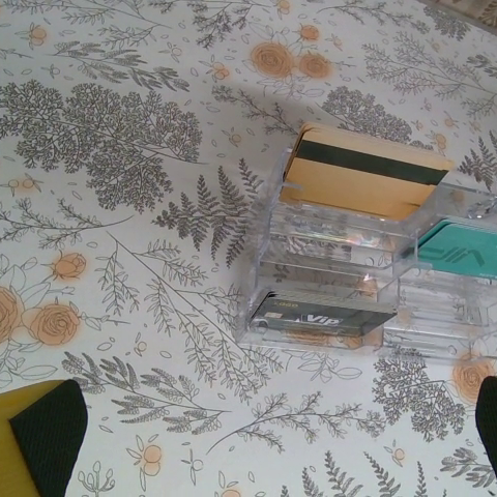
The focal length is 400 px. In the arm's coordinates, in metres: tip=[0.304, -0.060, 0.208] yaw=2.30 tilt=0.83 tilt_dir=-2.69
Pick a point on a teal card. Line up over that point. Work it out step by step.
Teal card: at (486, 252)
Going straight down, the gripper lands at: (196, 393)
Offset right in the picture ≈ 0.179 m
Offset up in the picture ≈ 0.087 m
Picture right, in the arm's axes = (cos(yaw), sin(yaw)) = (cos(2.30), sin(2.30)) = (-0.666, 0.746)
Picture up, in the arm's axes = (-sin(yaw), cos(yaw)) = (-0.746, -0.666)
Move = offset right · picture right + offset up · picture up = 0.179 · (-0.666, 0.746) + 0.087 · (-0.746, -0.666) = (-0.184, 0.076) m
Target = tip + move = (0.304, -0.060) + (-0.184, 0.076) = (0.120, 0.016) m
Distance to move = √((-0.184)² + 0.076²) = 0.199 m
Lined up before moving (within 0.02 m)? 0.199 ≥ 0.02, so no
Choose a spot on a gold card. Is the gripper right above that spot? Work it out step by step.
Gold card: at (367, 171)
Going straight down, the gripper lands at: (196, 393)
Offset right in the picture ≈ 0.080 m
Offset up in the picture ≈ 0.120 m
Picture right, in the arm's axes = (cos(yaw), sin(yaw)) = (cos(2.30), sin(2.30)) = (-0.666, 0.746)
Picture up, in the arm's axes = (-sin(yaw), cos(yaw)) = (-0.746, -0.666)
Move = offset right · picture right + offset up · picture up = 0.080 · (-0.666, 0.746) + 0.120 · (-0.746, -0.666) = (-0.143, -0.020) m
Target = tip + move = (0.304, -0.060) + (-0.143, -0.020) = (0.161, -0.080) m
Distance to move = √((-0.143)² + (-0.020)²) = 0.144 m
Lined up (within 0.02 m)? 0.144 ≥ 0.02, so no
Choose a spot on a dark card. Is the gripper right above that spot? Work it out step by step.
Dark card: at (320, 320)
Going straight down, the gripper lands at: (196, 393)
Offset right in the picture ≈ 0.079 m
Offset up in the picture ≈ 0.046 m
Picture right, in the arm's axes = (cos(yaw), sin(yaw)) = (cos(2.30), sin(2.30)) = (-0.666, 0.746)
Picture up, in the arm's axes = (-sin(yaw), cos(yaw)) = (-0.746, -0.666)
Move = offset right · picture right + offset up · picture up = 0.079 · (-0.666, 0.746) + 0.046 · (-0.746, -0.666) = (-0.087, 0.028) m
Target = tip + move = (0.304, -0.060) + (-0.087, 0.028) = (0.217, -0.032) m
Distance to move = √((-0.087)² + 0.028²) = 0.091 m
Lined up (within 0.02 m)? 0.091 ≥ 0.02, so no
